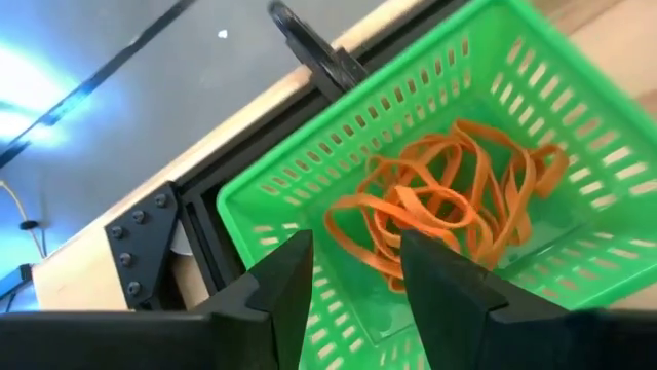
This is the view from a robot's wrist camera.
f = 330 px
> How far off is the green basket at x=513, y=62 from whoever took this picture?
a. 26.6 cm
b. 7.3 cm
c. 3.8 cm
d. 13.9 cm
d. 13.9 cm
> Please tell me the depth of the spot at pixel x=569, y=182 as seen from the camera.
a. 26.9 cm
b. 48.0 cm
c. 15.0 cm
c. 15.0 cm
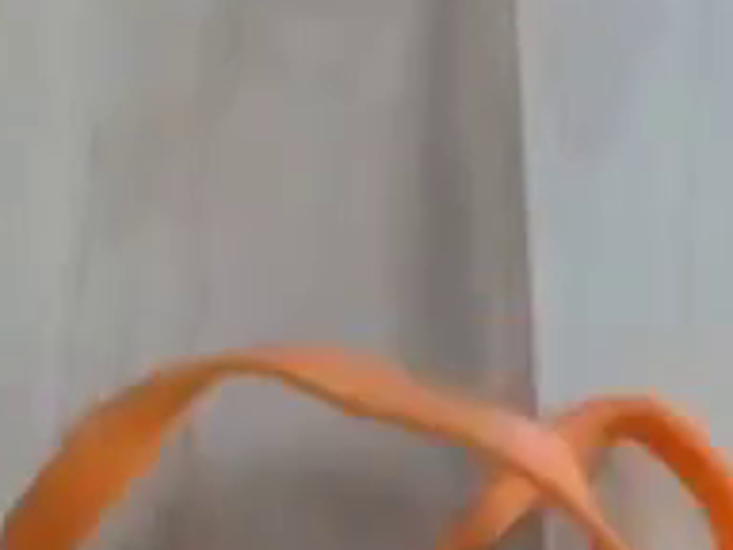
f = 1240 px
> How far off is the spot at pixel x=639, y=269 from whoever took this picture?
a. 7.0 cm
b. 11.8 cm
b. 11.8 cm
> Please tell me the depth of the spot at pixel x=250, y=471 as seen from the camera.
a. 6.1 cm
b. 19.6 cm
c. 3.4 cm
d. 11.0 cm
d. 11.0 cm
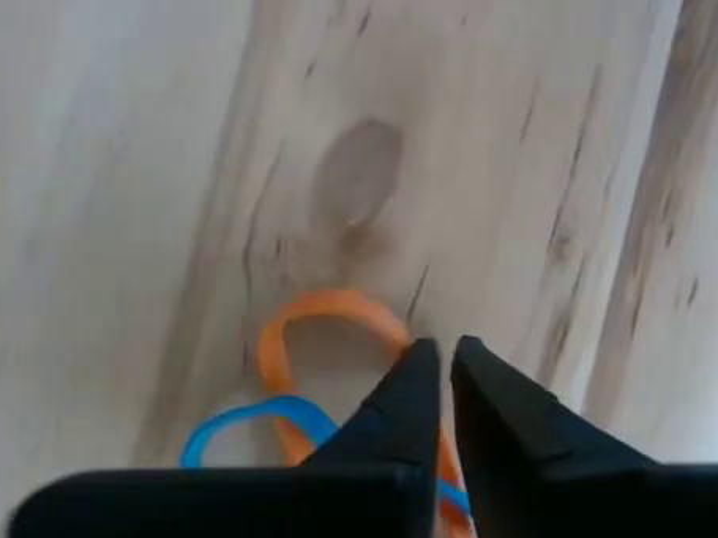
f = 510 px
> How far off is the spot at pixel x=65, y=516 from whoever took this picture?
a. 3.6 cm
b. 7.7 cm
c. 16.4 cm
a. 3.6 cm
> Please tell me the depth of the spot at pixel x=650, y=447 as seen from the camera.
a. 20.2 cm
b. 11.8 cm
b. 11.8 cm
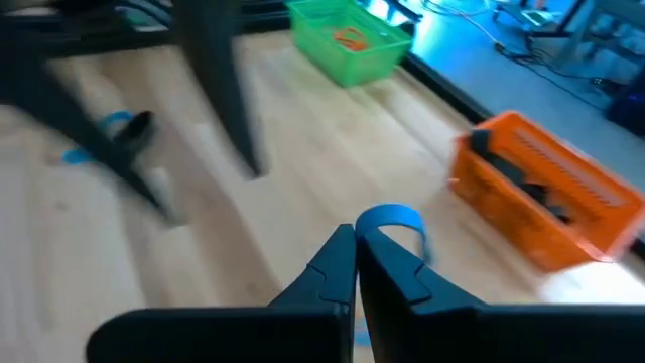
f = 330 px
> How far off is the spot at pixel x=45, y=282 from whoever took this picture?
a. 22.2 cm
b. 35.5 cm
a. 22.2 cm
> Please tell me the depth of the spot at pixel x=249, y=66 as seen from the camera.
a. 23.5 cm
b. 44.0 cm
b. 44.0 cm
